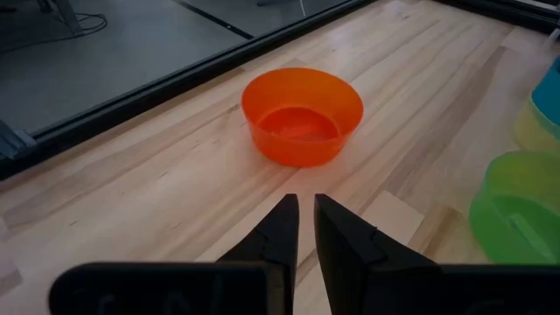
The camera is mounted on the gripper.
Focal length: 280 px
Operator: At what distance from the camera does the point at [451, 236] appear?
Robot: Approx. 237 mm
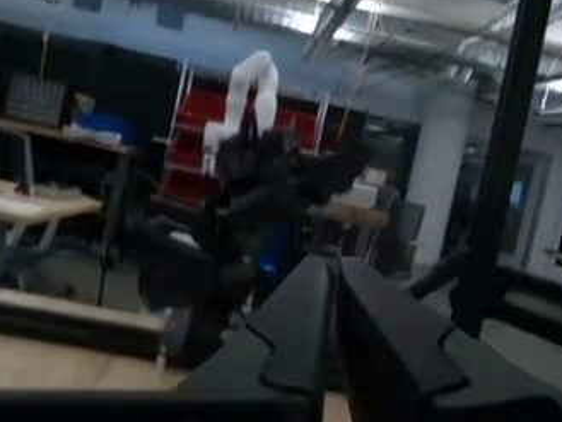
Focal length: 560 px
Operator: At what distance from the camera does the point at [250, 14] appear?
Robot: Approx. 4593 mm
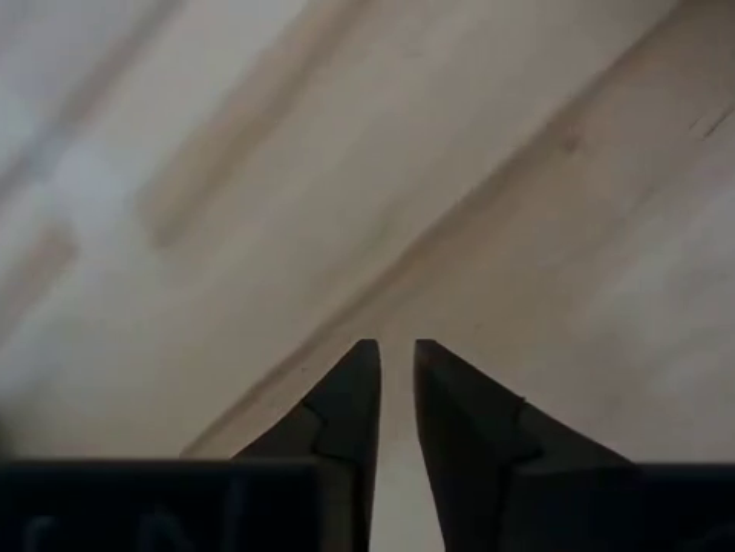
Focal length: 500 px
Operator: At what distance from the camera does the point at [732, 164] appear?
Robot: Approx. 133 mm
